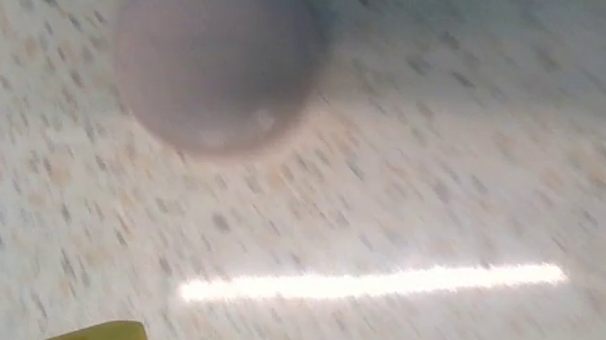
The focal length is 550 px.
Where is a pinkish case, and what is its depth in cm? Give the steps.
Pixel: (218, 72)
Endpoints: (115, 55), (325, 55)
Span in the image = 325 - 115 = 210 px
Actual span ≈ 4.8 cm
Depth = focal length · actual span / span in the image = 550 · 4.8 / 210 = 12.6 cm
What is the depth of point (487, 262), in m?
0.150
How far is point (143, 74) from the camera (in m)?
0.123
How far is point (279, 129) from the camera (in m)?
0.126
